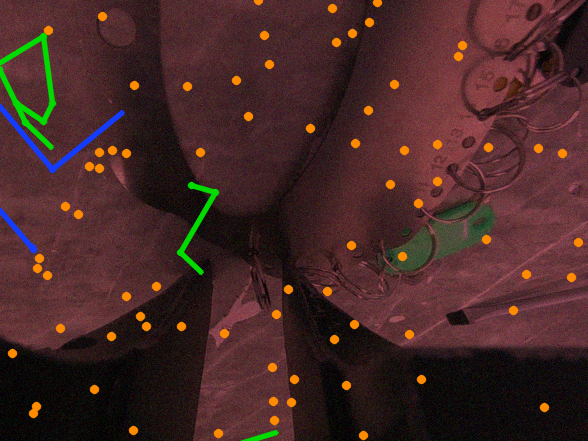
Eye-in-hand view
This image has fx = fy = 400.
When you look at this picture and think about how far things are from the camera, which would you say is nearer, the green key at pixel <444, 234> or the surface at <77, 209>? The surface at <77, 209>.
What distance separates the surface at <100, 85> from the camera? 99 mm.
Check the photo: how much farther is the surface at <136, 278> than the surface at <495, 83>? 24 mm.
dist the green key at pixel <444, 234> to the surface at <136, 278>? 120 mm.
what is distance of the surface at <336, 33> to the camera 107 mm.
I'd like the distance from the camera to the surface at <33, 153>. 105 mm.
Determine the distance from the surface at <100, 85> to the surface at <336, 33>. 64 mm.
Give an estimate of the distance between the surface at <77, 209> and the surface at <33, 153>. 22 mm.
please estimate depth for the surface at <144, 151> 114 mm.
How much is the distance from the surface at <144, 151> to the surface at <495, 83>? 105 mm.
